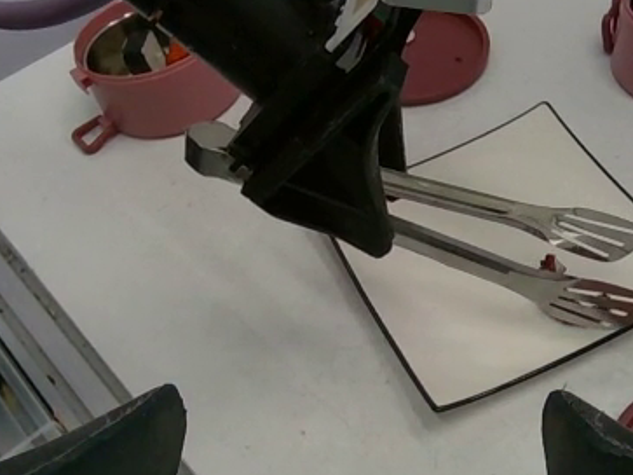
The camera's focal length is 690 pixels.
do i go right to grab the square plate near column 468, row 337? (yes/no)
Yes.

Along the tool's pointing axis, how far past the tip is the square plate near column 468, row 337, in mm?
210 mm in the pointing direction.

